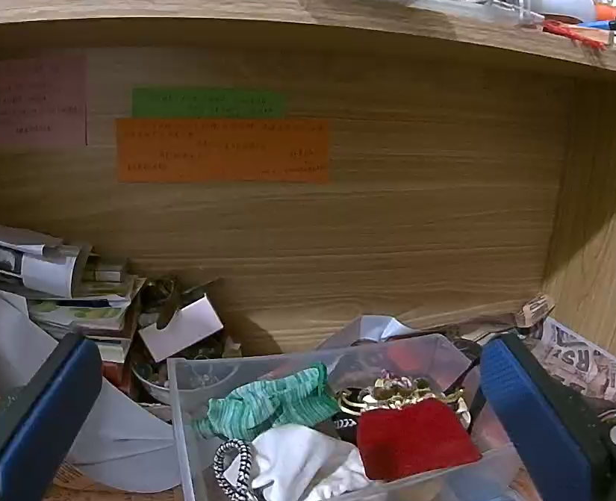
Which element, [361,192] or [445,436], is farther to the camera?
[361,192]

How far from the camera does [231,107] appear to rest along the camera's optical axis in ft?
1.346

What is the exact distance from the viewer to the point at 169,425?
0.375 m

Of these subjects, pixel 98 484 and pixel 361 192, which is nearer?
pixel 98 484

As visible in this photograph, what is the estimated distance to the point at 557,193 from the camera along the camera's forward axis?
0.534m

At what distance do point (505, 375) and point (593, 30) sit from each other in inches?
10.81

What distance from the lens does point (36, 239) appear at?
31.4cm

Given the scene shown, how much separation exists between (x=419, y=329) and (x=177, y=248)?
12.06 inches

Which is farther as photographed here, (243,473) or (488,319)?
(488,319)

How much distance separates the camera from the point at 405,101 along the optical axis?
1.463 ft

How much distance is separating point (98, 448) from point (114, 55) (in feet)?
1.128

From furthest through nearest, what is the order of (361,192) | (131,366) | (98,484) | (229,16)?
(361,192) > (131,366) > (98,484) > (229,16)

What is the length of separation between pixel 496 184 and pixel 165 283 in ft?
1.266

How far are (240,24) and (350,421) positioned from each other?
281mm

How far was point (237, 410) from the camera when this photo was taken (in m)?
0.317

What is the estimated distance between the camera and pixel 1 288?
29.9 centimetres

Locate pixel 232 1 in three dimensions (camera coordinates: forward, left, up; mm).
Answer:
(187, 34, 113)

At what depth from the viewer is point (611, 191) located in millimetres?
442

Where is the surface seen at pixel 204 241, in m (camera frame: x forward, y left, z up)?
(0.451, 0.103, 0.008)

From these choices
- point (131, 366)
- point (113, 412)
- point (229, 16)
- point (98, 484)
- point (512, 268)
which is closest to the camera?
point (229, 16)

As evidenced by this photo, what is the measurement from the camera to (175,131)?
15.99 inches

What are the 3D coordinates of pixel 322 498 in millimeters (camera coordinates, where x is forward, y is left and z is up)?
(257, -10, -155)

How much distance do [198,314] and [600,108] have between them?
493 mm
